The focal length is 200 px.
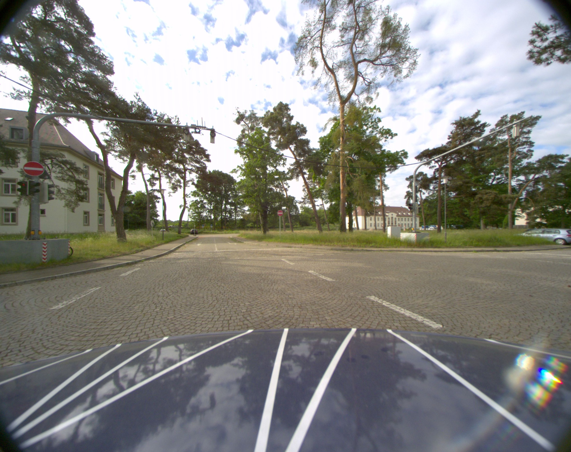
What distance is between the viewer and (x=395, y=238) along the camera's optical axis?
17.8 meters

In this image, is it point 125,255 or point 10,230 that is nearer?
point 125,255

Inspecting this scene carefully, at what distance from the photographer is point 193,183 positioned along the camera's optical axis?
37503 mm

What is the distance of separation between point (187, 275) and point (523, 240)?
83.9 feet

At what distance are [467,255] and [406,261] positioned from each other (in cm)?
561

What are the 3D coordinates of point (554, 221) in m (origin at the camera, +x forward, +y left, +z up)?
(61.27, -81.89, 1.90)

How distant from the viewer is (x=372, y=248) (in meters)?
15.6

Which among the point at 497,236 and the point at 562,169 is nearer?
the point at 497,236

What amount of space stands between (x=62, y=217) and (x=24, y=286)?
1142 inches

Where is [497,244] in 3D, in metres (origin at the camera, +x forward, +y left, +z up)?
(15.54, -16.32, -1.28)

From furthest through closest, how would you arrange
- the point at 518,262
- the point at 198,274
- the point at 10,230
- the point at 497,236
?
the point at 10,230 → the point at 497,236 → the point at 518,262 → the point at 198,274

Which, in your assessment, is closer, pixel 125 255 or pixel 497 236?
pixel 125 255

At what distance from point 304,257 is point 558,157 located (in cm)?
7303

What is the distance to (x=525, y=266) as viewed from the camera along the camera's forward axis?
341 inches

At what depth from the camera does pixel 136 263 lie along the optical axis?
990 cm

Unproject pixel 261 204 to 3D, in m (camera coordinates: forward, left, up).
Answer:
(24.80, 3.06, 2.99)

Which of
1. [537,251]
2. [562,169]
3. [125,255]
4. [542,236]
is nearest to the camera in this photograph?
[125,255]

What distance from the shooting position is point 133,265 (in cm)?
963

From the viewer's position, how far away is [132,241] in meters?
14.6

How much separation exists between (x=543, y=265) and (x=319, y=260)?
31.6 feet

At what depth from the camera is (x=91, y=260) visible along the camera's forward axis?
9.68 m

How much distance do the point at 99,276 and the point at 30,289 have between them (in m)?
1.64

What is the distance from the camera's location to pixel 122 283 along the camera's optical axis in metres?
6.20
